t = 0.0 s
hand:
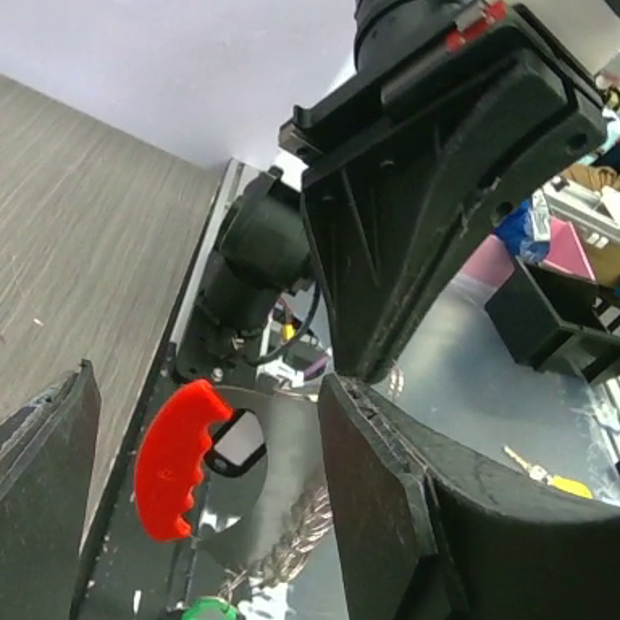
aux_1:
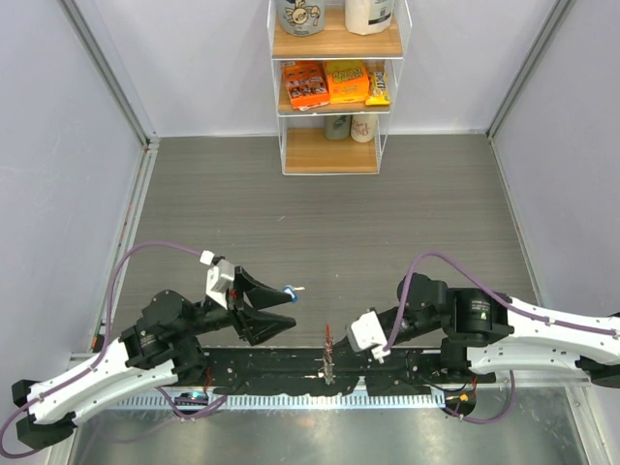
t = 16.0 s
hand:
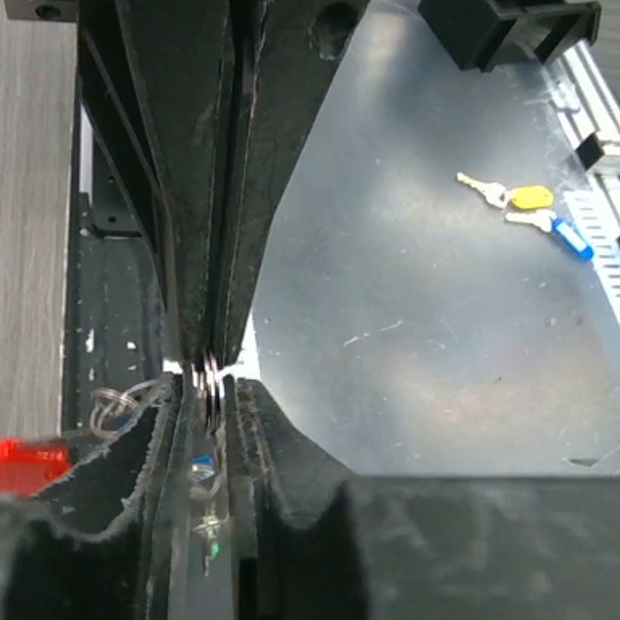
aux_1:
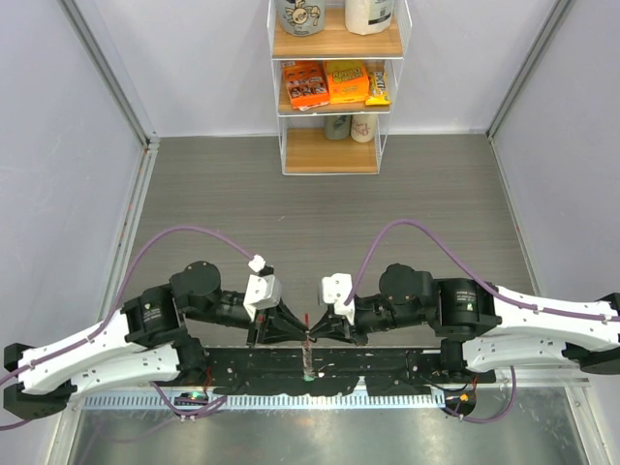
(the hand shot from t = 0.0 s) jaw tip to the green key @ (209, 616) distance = 276 mm.
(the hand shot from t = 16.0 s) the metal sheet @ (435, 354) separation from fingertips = 383 mm.
